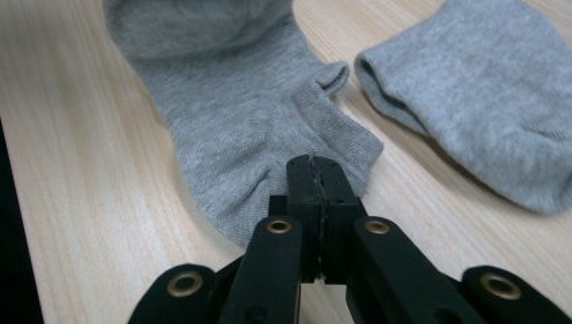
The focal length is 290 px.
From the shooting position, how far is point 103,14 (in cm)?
16.6

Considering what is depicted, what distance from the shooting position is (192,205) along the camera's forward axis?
111 mm

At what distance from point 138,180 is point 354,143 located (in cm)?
8.7

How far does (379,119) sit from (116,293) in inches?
4.86

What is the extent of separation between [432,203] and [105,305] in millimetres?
124

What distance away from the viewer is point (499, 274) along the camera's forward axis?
0.182 ft

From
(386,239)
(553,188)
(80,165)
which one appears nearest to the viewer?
(386,239)

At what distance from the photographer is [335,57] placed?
148 millimetres

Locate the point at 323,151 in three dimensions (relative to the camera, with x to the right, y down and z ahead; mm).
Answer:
(13, -3, 101)

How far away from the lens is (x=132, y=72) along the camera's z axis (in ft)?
0.48

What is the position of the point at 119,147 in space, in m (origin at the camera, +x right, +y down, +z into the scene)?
(-0.072, -0.006, 0.127)

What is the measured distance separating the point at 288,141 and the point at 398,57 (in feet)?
0.20

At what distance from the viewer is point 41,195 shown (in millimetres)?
118

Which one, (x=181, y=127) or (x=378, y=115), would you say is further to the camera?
(x=378, y=115)

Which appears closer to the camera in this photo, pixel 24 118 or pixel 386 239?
pixel 386 239

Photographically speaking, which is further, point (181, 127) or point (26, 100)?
point (26, 100)

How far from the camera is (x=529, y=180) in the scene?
10.1 cm

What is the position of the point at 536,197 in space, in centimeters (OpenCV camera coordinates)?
(9.0, 1.3, 10.5)

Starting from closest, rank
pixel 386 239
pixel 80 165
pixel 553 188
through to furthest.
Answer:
1. pixel 386 239
2. pixel 553 188
3. pixel 80 165

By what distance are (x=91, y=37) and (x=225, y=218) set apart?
0.454ft

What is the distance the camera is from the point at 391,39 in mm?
125

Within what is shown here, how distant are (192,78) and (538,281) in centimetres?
14.7

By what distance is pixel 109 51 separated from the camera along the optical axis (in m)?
0.15
